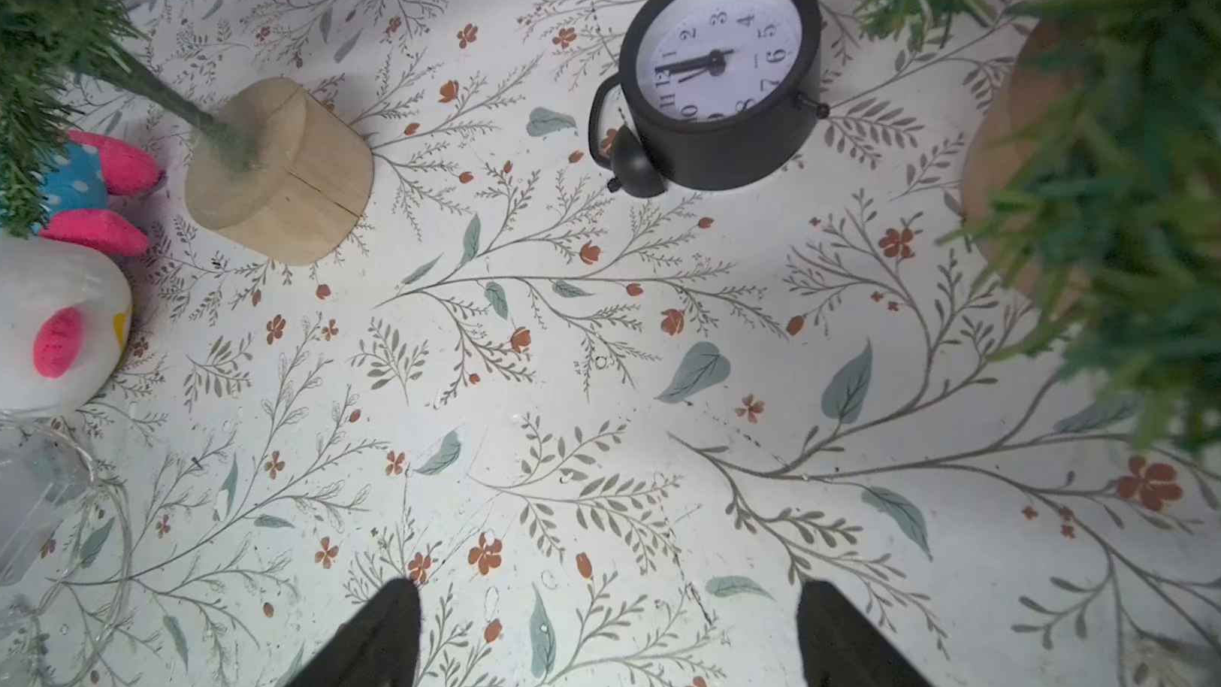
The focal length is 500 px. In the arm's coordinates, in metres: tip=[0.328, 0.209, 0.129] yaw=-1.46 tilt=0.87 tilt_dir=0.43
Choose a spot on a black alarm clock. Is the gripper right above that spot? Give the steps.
Black alarm clock: at (717, 73)
Spot straight below the gripper: (716, 566)
Error right in the image ≈ 0.019 m
Error up in the image ≈ 0.191 m
Image right, in the arm's axes = (cos(yaw), sin(yaw)) = (cos(-1.46), sin(-1.46)) = (0.111, -0.994)
Image up, in the arm's axes = (-sin(yaw), cos(yaw)) = (0.994, 0.111)
Move = error right * image right + error up * image up = 0.019 * (0.111, -0.994) + 0.191 * (0.994, 0.111) = (0.192, 0.002) m
Goal = tip + move = (0.328, 0.209) + (0.192, 0.002) = (0.520, 0.211) m
Distance to move = sqrt(0.192^2 + 0.002^2) = 0.192 m
Lined up (within 0.02 m)? 0.192 >= 0.02, so no
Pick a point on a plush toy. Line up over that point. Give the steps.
Plush toy: at (22, 307)
Spot straight below the gripper: (716, 566)
Error right in the image ≈ -0.396 m
Error up in the image ≈ 0.127 m
Image right, in the arm's axes = (cos(yaw), sin(yaw)) = (cos(-1.46), sin(-1.46)) = (0.111, -0.994)
Image up, in the arm's axes = (-sin(yaw), cos(yaw)) = (0.994, 0.111)
Move = error right * image right + error up * image up = -0.396 * (0.111, -0.994) + 0.127 * (0.994, 0.111) = (0.082, 0.408) m
Goal = tip + move = (0.328, 0.209) + (0.082, 0.408) = (0.410, 0.617) m
Distance to move = sqrt(0.082^2 + 0.408^2) = 0.416 m
Already lined up (within 0.02 m)? 0.416 >= 0.02, so no
